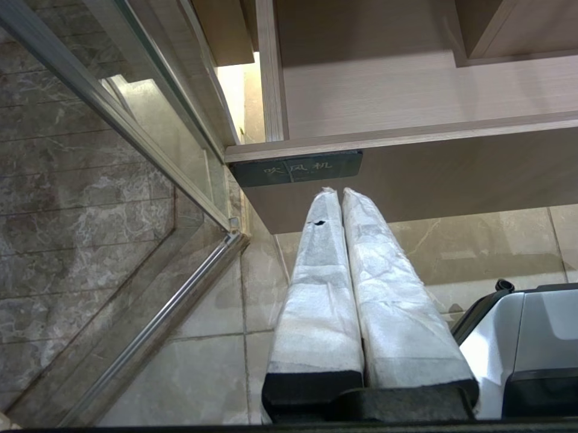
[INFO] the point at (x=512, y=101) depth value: 0.400 m
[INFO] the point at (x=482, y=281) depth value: 0.540 m
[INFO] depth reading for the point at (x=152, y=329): 0.517 m
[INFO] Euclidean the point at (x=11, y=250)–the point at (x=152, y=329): 0.235 m
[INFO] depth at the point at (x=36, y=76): 0.624 m
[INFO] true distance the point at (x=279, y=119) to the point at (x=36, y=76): 0.521 m
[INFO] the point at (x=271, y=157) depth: 0.244 m
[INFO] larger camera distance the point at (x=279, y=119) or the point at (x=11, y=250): the point at (x=11, y=250)
